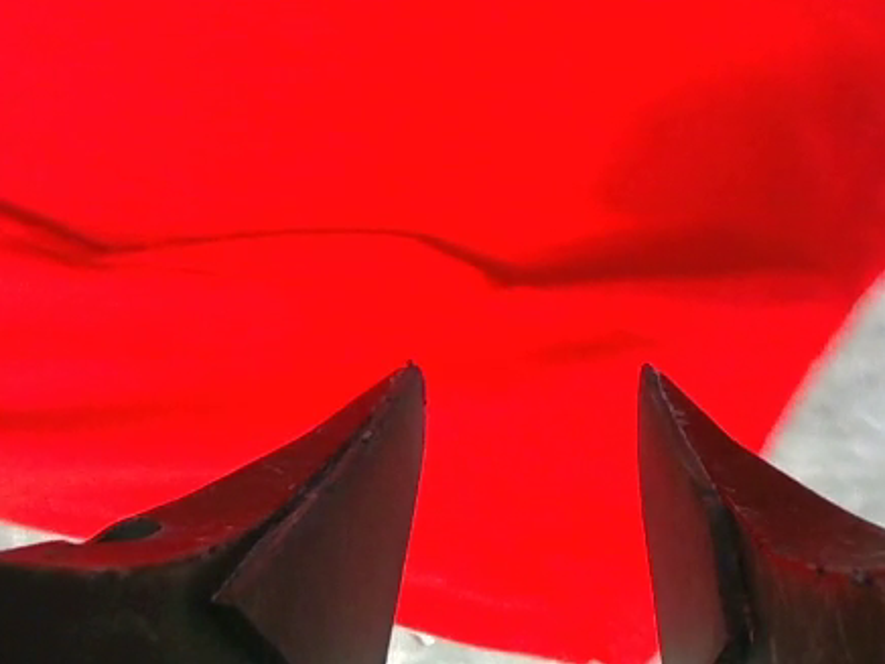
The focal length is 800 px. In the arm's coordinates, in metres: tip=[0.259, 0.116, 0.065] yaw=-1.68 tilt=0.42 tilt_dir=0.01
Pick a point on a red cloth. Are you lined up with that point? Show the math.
Red cloth: pixel (551, 100)
Going straight down, the gripper lands at: (548, 268)
Gap right in the image ≈ 0.001 m
Gap up in the image ≈ 0.041 m
Image right, in the arm's axes = (cos(yaw), sin(yaw)) = (cos(-1.68), sin(-1.68)) = (-0.109, -0.994)
Image up, in the arm's axes = (-sin(yaw), cos(yaw)) = (0.994, -0.109)
Move = gap right · image right + gap up · image up = 0.001 · (-0.109, -0.994) + 0.041 · (0.994, -0.109) = (0.041, -0.005) m
Target = tip + move = (0.259, 0.116) + (0.041, -0.005) = (0.300, 0.111) m
Length of the move = √(0.041² + (-0.005)²) = 0.041 m
Lined up (within 0.02 m)? 0.041 ≥ 0.02, so no
